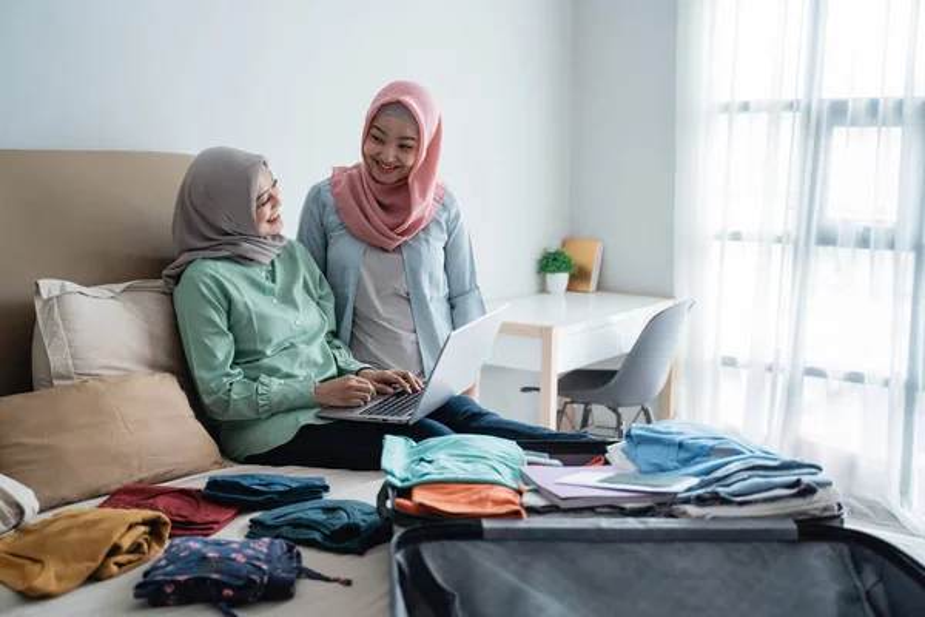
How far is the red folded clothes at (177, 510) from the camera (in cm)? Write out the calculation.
Edge pixels: (99, 504), (236, 517)
True size ≈ 24.3 cm
Size in the image = √((236 - 99)² + (517 - 504)²) = 138 px
Focal length ≈ 1030 px
Distance from the camera = focal length · true size / size in the image = 1030 · 24.3 / 138 = 181.4 cm
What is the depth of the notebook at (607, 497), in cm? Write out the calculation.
Edge pixels: (541, 494), (674, 495)
True size ≈ 21.0 cm
Size in the image = √((674 - 541)² + (495 - 494)²) = 133 px
Distance from the camera = focal length · true size / size in the image = 1030 · 21.0 / 133 = 162.6 cm
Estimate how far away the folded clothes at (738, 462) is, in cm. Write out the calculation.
Edge pixels: (621, 451), (832, 486)
True size ≈ 34.9 cm
Size in the image = √((832 - 621)² + (486 - 451)²) = 214 px
Distance from the camera = focal length · true size / size in the image = 1030 · 34.9 / 214 = 168.0 cm
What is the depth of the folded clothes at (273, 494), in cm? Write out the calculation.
Edge pixels: (201, 492), (328, 492)
True size ≈ 23.4 cm
Size in the image = 328 - 201 = 127 px
Distance from the camera = focal length · true size / size in the image = 1030 · 23.4 / 127 = 189.8 cm
